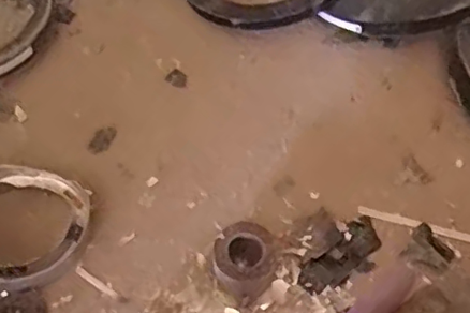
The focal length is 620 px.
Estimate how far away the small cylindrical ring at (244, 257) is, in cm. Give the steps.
Edges: (244, 221), (244, 304)
Physical size ≈ 11.5 cm
Size in pixels = 304 − 221 = 83 px
Depth = focal length × physical size ÷ size in pixels = 620 × 11.5 ÷ 83 = 85.9 cm
